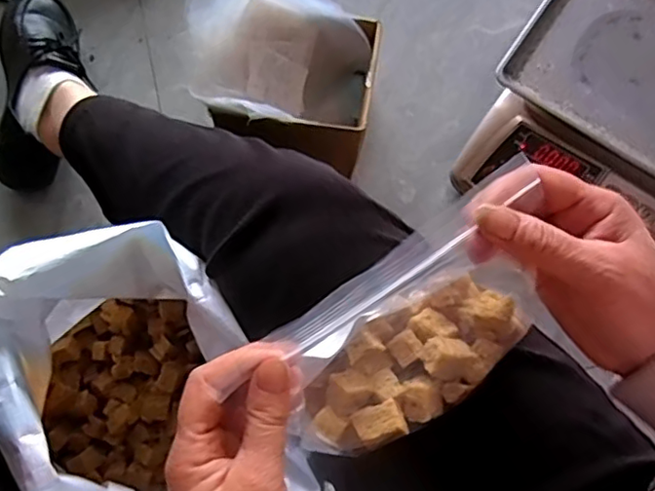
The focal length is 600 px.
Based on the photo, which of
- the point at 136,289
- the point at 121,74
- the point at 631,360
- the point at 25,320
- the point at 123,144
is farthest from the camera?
the point at 121,74

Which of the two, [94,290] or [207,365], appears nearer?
[207,365]

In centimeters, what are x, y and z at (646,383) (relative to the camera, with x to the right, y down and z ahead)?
(16.3, 7.0, 31.6)

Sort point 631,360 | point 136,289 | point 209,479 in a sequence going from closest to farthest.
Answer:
point 209,479, point 631,360, point 136,289

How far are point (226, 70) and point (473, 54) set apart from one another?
1.194 feet

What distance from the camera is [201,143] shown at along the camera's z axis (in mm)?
536

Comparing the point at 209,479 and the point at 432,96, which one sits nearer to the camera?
the point at 209,479

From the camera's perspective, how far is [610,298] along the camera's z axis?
294mm

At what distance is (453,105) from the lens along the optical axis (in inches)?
31.55

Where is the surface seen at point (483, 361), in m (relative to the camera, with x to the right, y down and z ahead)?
(0.094, 0.070, 0.370)

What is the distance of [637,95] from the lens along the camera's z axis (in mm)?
702

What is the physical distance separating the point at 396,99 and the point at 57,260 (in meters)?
0.503

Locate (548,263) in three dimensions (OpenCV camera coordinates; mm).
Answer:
(107, 9, 298)

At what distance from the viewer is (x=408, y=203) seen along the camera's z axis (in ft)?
2.503

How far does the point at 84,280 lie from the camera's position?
1.547ft

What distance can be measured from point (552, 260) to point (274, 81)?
47.7 centimetres

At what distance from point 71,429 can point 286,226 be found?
297 millimetres

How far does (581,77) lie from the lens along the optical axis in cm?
71.1

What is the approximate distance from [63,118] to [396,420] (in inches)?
19.62

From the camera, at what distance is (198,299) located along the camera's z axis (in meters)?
0.460

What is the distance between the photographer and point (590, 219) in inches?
12.39

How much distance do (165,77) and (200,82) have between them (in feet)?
0.593

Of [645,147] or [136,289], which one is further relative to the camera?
[645,147]
